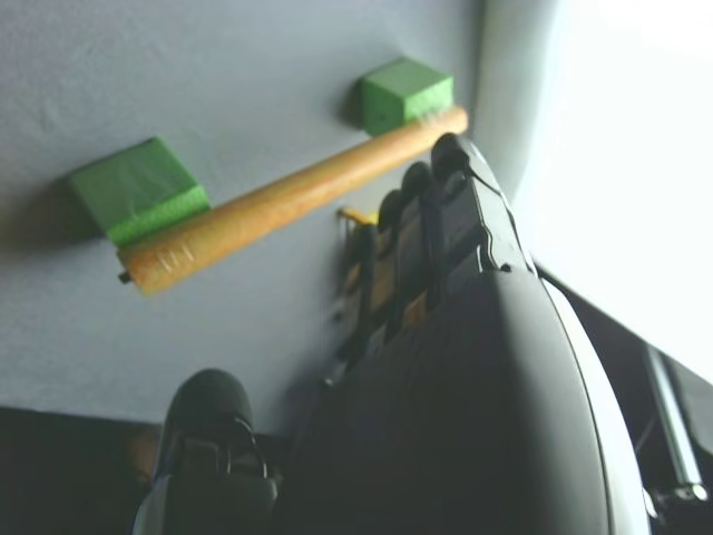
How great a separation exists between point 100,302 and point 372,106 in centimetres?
28.6

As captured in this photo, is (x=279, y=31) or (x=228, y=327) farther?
(x=228, y=327)

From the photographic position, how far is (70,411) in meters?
0.351

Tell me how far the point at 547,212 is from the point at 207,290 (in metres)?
0.462

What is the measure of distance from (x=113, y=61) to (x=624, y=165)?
1.584 feet

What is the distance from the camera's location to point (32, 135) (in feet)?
0.654

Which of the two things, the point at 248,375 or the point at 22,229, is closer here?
the point at 22,229

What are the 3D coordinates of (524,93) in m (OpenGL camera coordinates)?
(0.167, 0.224, -0.428)

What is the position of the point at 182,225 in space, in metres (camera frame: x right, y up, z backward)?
(-0.119, 0.035, -0.220)

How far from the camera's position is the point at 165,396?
43.9 cm

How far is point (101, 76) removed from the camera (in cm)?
20.5

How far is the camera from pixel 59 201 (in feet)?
0.753

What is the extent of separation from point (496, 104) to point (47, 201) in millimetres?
456

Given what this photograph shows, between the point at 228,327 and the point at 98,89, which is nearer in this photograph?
the point at 98,89

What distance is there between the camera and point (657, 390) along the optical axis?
549mm

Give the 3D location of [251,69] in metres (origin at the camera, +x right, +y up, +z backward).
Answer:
(-0.092, 0.152, -0.259)

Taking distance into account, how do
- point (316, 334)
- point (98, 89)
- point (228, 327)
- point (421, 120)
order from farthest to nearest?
point (316, 334)
point (228, 327)
point (421, 120)
point (98, 89)

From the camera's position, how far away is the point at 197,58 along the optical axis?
0.761ft

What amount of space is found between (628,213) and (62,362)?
617 mm

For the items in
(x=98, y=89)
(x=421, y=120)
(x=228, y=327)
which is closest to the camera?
(x=98, y=89)

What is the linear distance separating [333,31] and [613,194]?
1.227 feet

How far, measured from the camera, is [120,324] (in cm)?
32.5

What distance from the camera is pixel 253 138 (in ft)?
0.964
